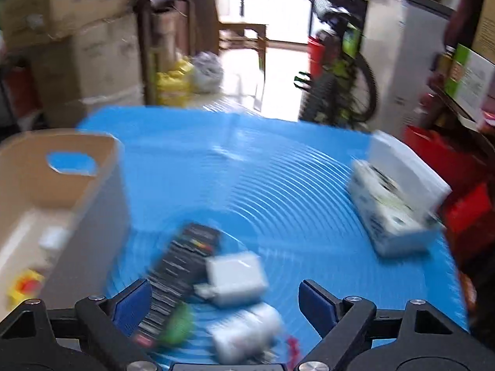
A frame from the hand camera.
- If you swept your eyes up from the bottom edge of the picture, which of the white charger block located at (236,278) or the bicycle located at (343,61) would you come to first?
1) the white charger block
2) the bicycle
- 1) the white charger block
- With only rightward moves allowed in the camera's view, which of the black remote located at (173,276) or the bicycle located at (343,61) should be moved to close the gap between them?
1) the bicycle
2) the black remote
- 2) the black remote
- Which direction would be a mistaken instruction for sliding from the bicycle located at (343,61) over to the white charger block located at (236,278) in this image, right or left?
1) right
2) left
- 1) right
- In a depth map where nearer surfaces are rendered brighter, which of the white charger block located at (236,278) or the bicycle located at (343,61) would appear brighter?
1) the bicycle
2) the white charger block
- 2) the white charger block
